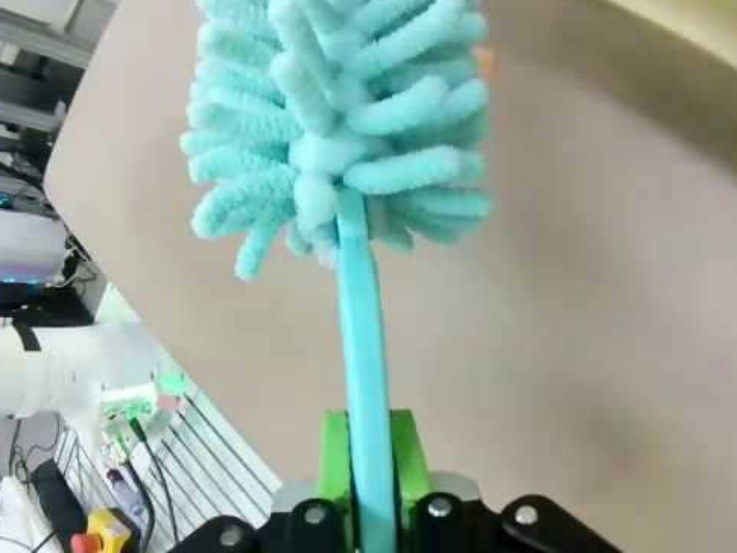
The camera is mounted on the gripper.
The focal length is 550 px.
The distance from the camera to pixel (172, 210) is 20.6 in.
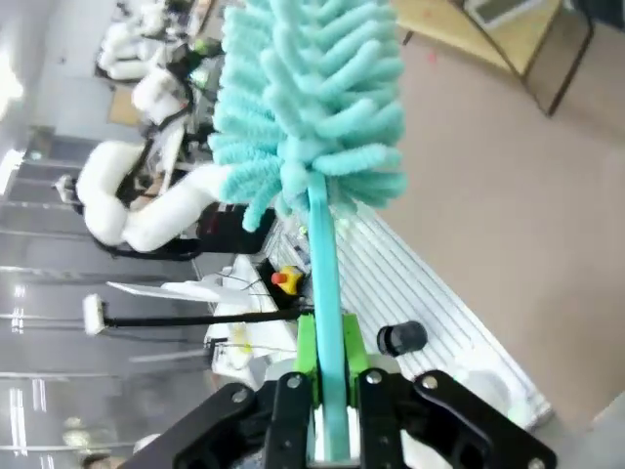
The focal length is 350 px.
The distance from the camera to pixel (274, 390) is 4.6 in.
